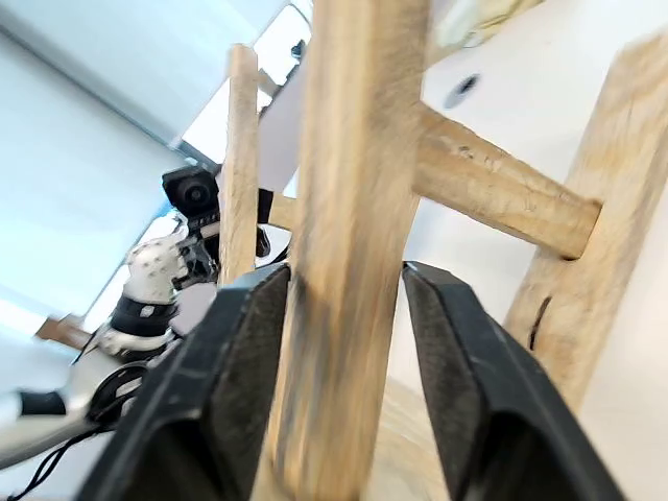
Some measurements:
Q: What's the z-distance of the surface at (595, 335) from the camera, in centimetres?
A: The surface at (595, 335) sits about 14.0 centimetres away.
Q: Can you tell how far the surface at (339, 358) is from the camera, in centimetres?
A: Maybe 9.1 centimetres.
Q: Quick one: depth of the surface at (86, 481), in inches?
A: Close to 1.7 inches.
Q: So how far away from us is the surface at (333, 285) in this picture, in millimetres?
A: It's roughly 89 millimetres from the lens.
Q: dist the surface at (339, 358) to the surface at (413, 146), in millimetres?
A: Roughly 65 millimetres.
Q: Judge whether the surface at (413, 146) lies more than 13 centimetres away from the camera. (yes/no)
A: no
